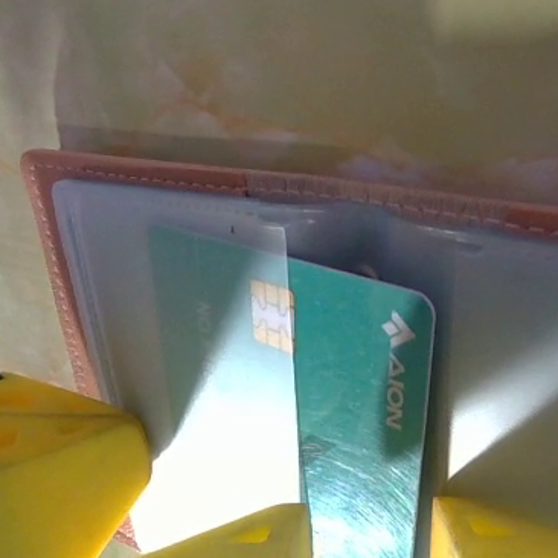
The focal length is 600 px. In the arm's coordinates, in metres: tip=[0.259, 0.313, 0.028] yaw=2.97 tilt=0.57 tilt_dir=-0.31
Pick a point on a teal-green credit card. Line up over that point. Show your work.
Teal-green credit card: at (355, 389)
Going straight down, the gripper lands at: (380, 518)
Gap right in the picture ≈ -0.003 m
Gap up in the picture ≈ 0.024 m
Picture right, in the arm's axes = (cos(yaw), sin(yaw)) = (cos(2.97), sin(2.97)) = (-0.985, 0.171)
Picture up, in the arm's axes = (-sin(yaw), cos(yaw)) = (-0.171, -0.985)
Move = gap right × picture right + gap up × picture up = -0.003 × (-0.985, 0.171) + 0.024 × (-0.171, -0.985) = (-0.001, -0.024) m
New position = tip + move = (0.259, 0.313) + (-0.001, -0.024) = (0.258, 0.289) m
Distance to move = √((-0.001)² + (-0.024)²) = 0.024 m
Already lined up (within 0.02 m)? 0.024 ≥ 0.02, so no
